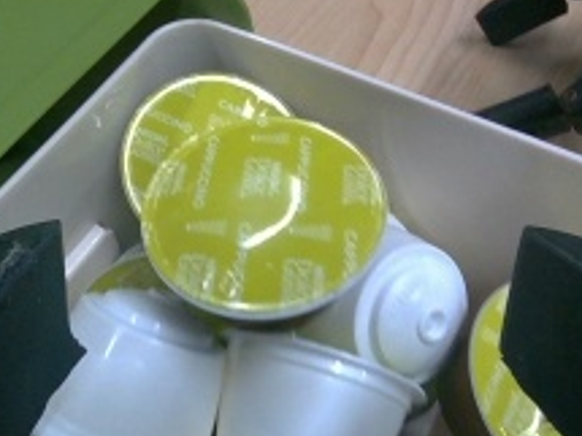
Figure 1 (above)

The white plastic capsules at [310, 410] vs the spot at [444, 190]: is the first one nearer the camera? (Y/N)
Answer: Y.
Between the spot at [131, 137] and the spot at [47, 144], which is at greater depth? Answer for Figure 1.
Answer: The spot at [131, 137].
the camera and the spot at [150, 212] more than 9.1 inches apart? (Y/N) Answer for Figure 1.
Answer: N.
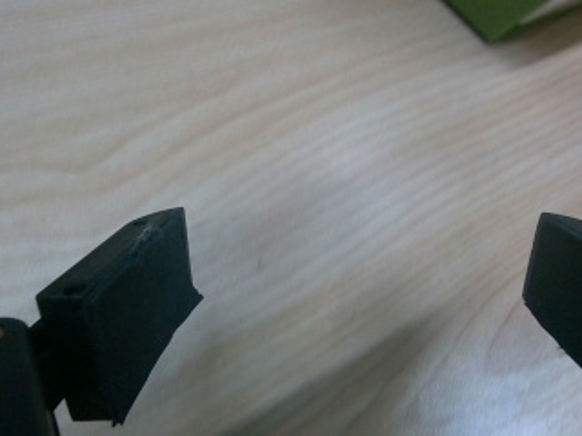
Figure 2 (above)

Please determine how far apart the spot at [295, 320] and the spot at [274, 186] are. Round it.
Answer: About 2 inches.
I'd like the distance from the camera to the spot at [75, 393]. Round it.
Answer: About 3 inches.
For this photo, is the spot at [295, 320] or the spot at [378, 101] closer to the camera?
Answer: The spot at [295, 320].
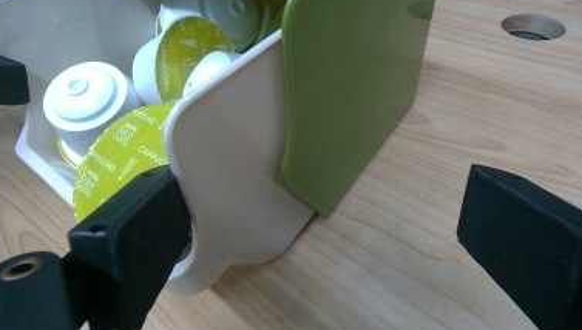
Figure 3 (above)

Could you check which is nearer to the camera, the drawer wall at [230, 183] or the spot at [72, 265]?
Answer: The spot at [72, 265].
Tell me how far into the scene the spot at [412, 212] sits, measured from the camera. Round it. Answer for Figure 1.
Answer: About 7 inches.
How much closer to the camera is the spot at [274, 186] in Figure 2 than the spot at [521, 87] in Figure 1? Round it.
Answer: 7 inches.
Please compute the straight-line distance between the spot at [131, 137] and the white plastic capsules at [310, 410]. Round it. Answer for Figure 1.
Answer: About 3 inches.
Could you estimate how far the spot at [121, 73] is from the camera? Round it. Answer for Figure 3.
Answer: About 7 inches.
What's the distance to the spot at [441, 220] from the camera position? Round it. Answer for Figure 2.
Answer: About 5 inches.
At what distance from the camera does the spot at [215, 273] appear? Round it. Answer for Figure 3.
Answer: About 5 inches.
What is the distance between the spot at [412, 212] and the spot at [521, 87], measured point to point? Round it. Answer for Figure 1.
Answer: About 7 inches.
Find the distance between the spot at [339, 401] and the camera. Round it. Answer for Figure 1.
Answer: About 5 inches.
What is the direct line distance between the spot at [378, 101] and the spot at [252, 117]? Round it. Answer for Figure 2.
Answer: About 2 inches.
